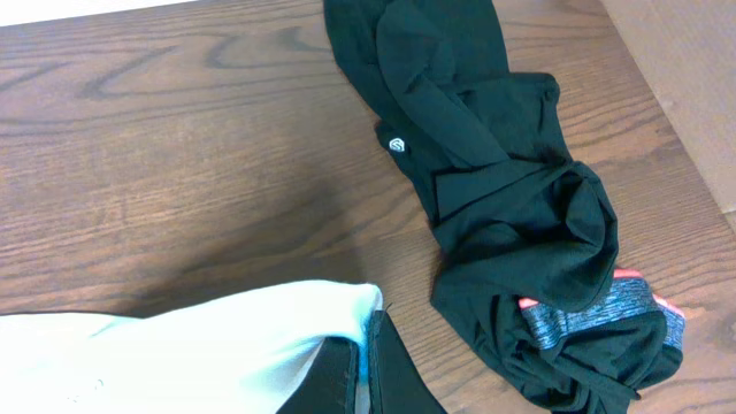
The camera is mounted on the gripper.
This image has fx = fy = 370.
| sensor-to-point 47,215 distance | 36.7 cm |
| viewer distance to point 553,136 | 44.9 cm |
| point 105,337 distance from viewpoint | 32.6 cm |
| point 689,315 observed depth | 41.2 cm |
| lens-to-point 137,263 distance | 36.3 cm |
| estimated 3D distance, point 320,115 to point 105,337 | 30.3 cm |
